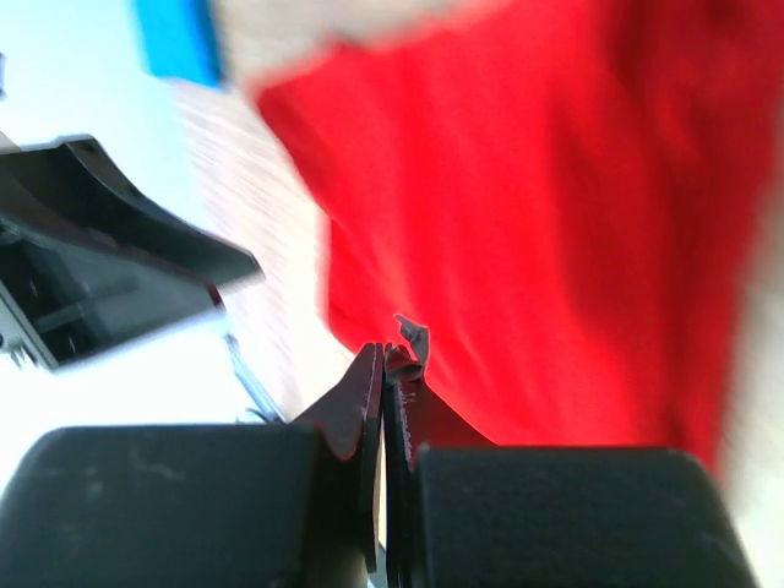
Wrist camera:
1. Is the red cloth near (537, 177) to your left, gripper-wise? Reply YES or NO.
NO
2. How far does the hand have to reach forward to get level with the red cloth? Measure in centimetres.
To be level with the red cloth, the gripper must still advance 6.5cm.
